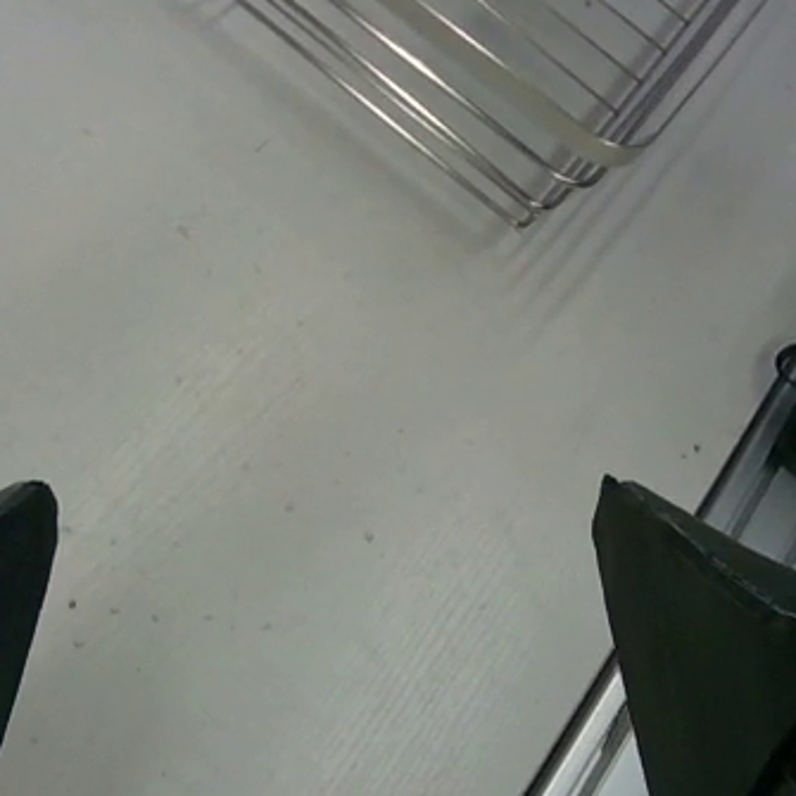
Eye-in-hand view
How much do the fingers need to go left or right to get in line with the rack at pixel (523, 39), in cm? 9.9 cm to the right
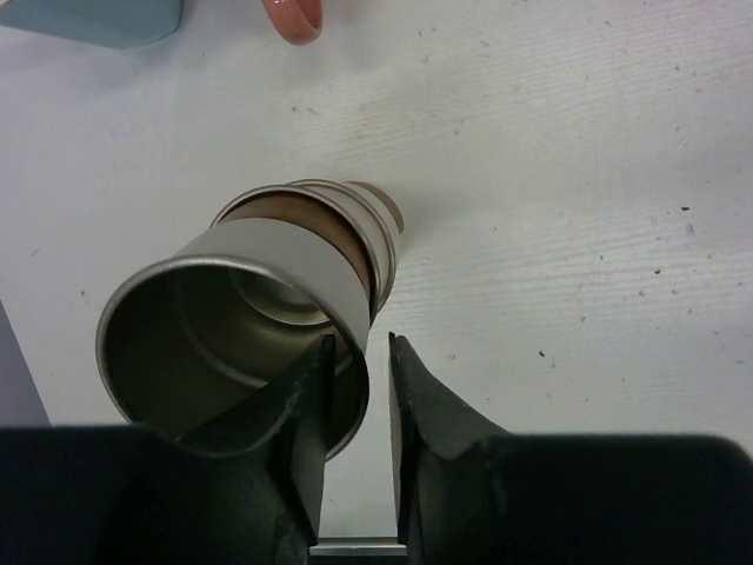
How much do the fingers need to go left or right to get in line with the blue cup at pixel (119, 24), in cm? 12.9 cm to the left
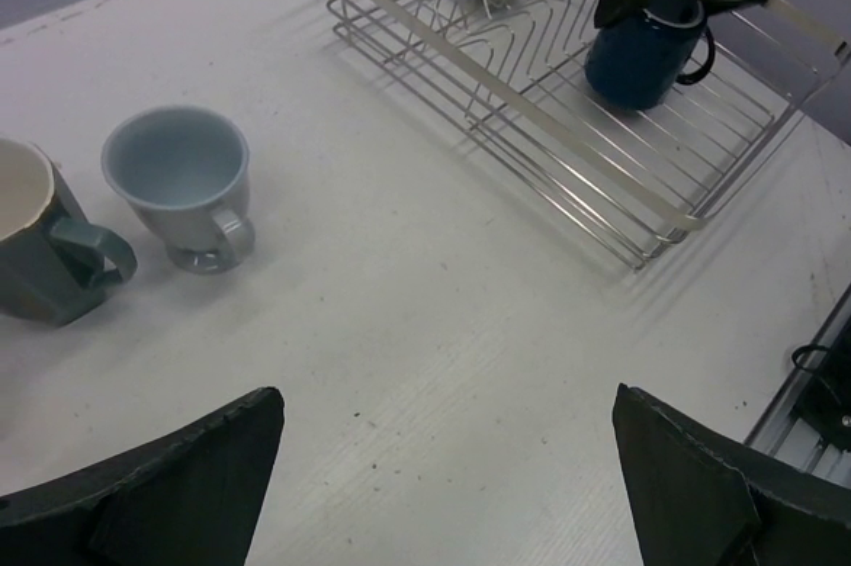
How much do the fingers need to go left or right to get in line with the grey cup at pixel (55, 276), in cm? 24.3 cm to the left
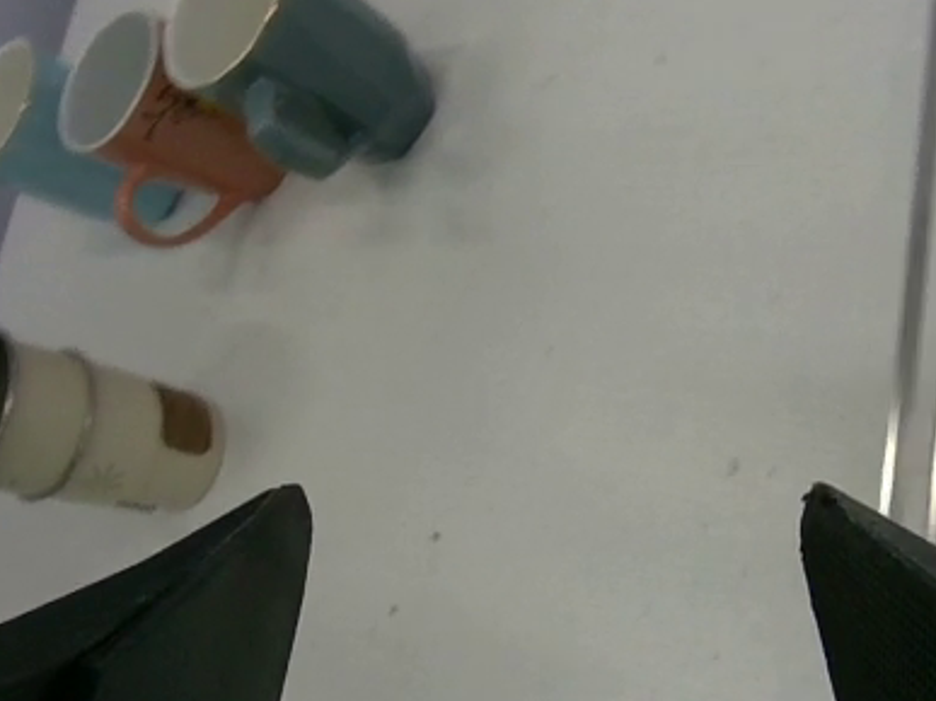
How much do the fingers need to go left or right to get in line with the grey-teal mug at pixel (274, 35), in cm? 11.9 cm to the left
